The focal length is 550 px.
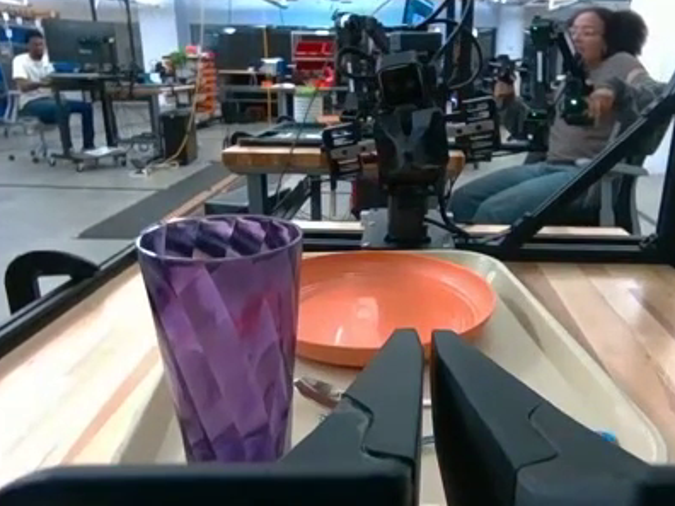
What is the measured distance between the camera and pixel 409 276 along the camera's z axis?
0.61 meters

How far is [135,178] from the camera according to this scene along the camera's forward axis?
5.23 m

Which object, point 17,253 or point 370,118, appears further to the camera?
point 17,253

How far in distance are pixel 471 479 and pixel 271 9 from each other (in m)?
5.80

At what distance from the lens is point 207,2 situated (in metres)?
5.41

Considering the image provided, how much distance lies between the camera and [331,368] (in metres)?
0.44

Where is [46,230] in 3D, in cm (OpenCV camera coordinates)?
(-189.7, -14.2, 379.5)

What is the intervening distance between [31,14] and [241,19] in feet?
6.23

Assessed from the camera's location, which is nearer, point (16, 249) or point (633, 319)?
point (633, 319)

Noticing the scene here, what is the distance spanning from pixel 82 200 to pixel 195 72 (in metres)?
1.75

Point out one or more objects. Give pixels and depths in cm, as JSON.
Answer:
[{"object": "cup", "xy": [222, 356], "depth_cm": 29.0}]

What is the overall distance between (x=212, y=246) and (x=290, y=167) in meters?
1.46

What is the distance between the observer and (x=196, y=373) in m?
0.29

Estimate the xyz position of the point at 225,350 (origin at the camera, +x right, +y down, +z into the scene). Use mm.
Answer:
(-57, 50, 289)

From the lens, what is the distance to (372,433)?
65 mm

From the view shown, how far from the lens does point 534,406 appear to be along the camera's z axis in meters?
0.07

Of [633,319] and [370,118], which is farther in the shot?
[370,118]

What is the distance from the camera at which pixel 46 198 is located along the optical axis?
460.5 cm
